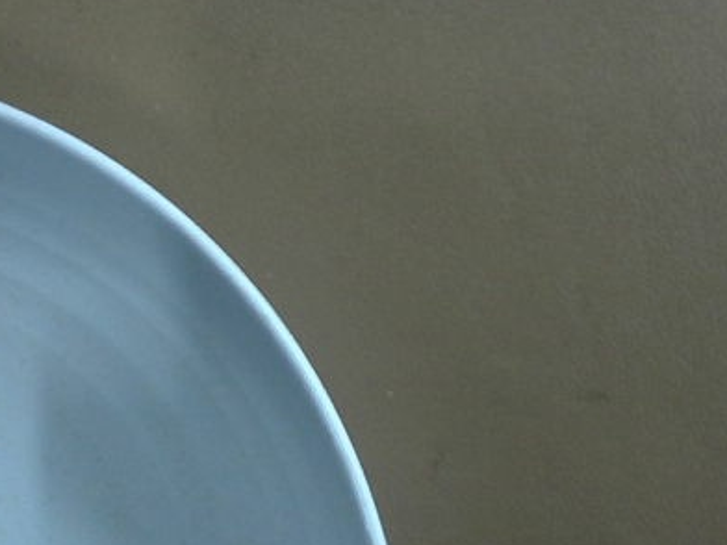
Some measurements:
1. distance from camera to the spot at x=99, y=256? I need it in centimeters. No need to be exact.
About 16 cm from the camera.
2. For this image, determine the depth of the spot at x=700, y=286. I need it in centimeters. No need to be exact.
It's about 17 cm away.
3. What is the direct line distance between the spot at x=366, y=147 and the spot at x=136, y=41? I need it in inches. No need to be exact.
Around 2 in, point to point.
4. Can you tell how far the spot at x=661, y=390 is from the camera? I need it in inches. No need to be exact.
7 in or so.
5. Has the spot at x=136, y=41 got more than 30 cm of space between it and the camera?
no
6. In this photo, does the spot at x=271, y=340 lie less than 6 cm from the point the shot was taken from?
no
